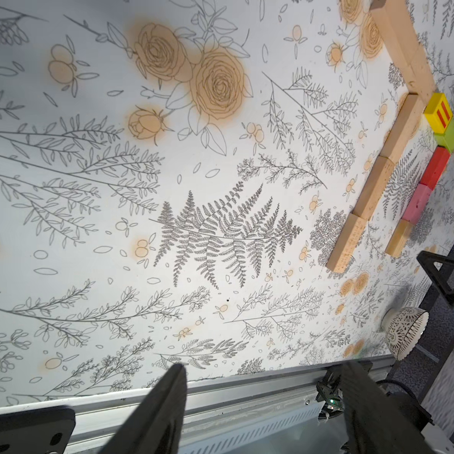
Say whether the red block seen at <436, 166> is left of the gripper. No.
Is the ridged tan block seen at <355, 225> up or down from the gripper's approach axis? Down.
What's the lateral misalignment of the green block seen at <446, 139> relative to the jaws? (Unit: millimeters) Right 283 mm.
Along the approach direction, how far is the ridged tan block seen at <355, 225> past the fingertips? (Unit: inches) 9.1 in.
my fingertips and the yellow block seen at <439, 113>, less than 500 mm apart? Yes.
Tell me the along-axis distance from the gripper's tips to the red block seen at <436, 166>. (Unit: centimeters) 34.4 cm.
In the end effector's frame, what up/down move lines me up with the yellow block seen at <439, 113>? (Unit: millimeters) Up 60 mm.
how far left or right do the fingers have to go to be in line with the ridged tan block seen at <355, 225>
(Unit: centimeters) Right 12.0 cm.
